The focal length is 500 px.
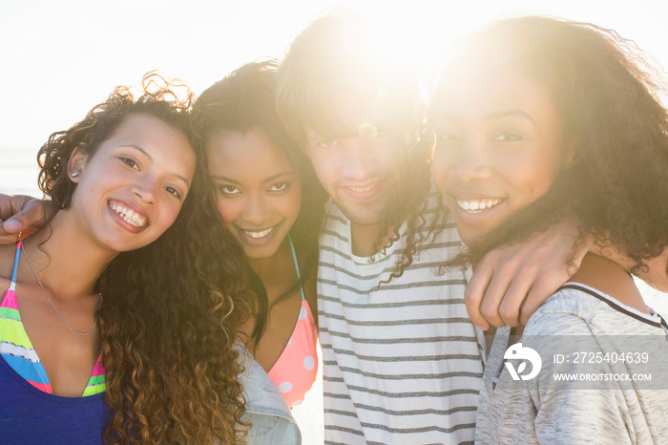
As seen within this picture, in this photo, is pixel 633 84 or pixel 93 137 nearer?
pixel 633 84

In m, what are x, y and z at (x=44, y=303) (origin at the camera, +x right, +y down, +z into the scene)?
(-1.46, 0.41, 2.51)

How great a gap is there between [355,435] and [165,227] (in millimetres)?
1562

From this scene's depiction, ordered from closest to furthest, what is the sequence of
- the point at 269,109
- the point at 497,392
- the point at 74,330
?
the point at 497,392
the point at 74,330
the point at 269,109

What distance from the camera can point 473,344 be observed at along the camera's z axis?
249 centimetres

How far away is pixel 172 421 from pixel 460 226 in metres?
1.86

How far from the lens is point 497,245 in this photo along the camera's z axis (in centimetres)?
222

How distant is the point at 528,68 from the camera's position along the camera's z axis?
2131 mm

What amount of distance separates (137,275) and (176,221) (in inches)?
15.4

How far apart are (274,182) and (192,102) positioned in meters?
0.72

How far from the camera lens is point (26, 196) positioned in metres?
2.81

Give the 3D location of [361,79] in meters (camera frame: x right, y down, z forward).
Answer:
(0.15, -0.80, 2.81)

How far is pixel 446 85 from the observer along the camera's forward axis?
237cm

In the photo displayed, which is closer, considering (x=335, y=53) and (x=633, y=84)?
(x=633, y=84)

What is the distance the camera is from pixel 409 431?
2.51 metres

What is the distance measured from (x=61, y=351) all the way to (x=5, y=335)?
0.27 metres

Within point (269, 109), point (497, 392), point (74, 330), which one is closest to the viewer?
point (497, 392)

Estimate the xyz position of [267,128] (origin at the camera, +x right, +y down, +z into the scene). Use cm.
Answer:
(-40, -57, 302)

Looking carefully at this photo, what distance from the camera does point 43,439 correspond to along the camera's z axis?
226cm

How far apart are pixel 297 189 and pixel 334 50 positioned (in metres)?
0.86

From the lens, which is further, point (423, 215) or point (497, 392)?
point (423, 215)

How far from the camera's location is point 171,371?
2715 millimetres

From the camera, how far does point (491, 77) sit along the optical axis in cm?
218
